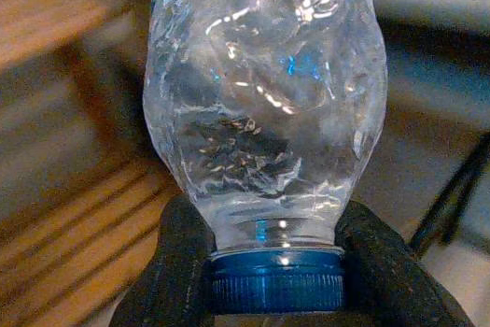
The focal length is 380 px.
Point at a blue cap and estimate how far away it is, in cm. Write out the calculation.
Location: (277, 281)
Edges: (276, 248), (278, 312)
Size in the image = √((278 - 276)² + (312 - 248)²) = 64 px
Physical size ≈ 1.1 cm
Distance from the camera = focal length × physical size / size in the image = 380 × 1.1 / 64 = 6.5 cm
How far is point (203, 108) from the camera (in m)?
0.08
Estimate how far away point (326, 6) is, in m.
0.08
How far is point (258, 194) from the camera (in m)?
0.08
